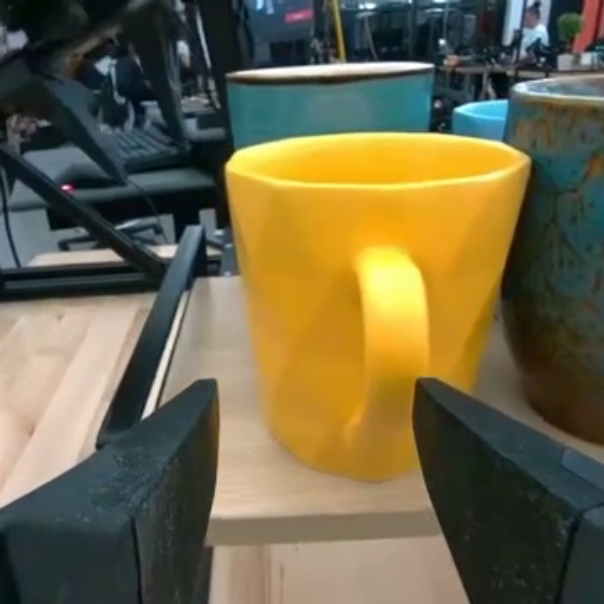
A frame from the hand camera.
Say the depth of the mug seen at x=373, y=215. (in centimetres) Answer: It's roughly 13.5 cm from the lens.
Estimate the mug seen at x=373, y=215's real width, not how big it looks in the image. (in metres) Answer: Close to 0.072 m.
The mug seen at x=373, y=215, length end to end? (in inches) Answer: I make the mug seen at x=373, y=215 about 4.8 in.
